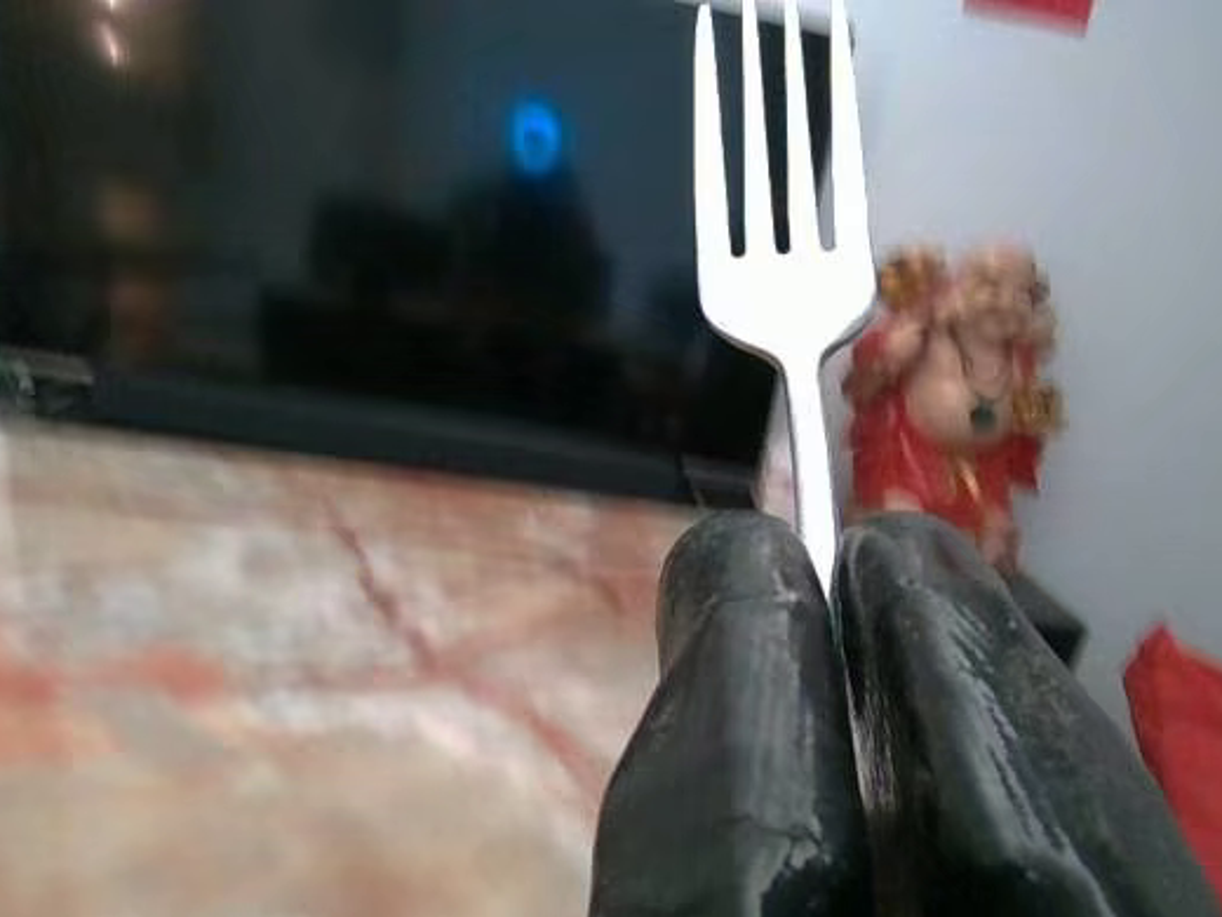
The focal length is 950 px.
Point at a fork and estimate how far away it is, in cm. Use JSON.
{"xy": [793, 304], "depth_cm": 12.3}
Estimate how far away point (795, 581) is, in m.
0.083
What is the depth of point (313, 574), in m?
0.556
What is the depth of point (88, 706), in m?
0.394
